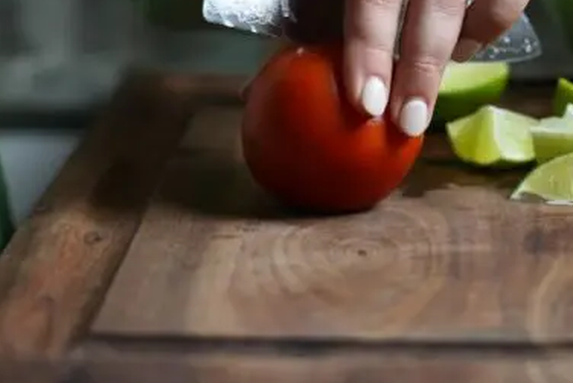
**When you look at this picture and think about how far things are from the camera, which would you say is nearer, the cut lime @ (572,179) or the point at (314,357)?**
the point at (314,357)

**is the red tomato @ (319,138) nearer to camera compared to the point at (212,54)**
yes

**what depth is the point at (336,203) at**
80.8 cm

